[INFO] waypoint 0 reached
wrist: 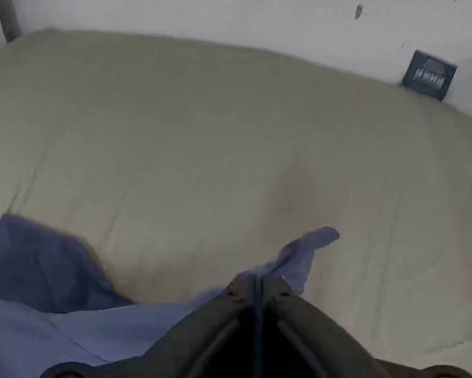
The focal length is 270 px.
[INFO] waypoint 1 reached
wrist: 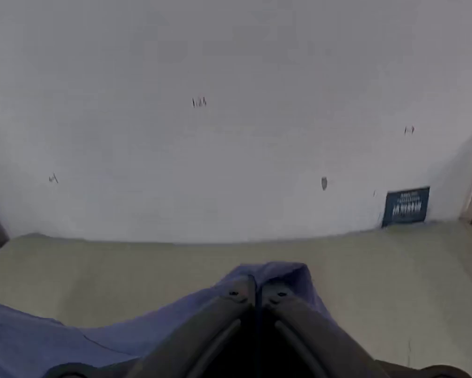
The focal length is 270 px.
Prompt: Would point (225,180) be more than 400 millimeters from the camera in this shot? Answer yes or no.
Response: yes

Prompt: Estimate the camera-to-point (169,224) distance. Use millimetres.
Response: 925 millimeters

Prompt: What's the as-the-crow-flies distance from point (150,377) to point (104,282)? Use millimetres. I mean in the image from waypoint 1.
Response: 882 millimeters

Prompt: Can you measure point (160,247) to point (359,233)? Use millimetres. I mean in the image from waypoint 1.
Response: 698 millimeters

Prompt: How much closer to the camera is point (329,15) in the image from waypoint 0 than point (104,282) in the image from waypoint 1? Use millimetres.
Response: 135 millimeters

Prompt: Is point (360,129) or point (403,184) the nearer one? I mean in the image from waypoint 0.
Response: point (403,184)

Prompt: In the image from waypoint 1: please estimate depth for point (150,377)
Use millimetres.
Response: 53 millimeters

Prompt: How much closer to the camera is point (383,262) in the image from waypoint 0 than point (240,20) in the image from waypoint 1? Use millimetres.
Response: 206 millimeters

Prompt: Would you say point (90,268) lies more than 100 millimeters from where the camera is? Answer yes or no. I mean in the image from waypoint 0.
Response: yes

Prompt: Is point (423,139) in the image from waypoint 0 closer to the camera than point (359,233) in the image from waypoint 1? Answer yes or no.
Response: yes

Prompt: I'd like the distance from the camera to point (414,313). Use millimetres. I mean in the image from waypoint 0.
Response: 317 millimeters

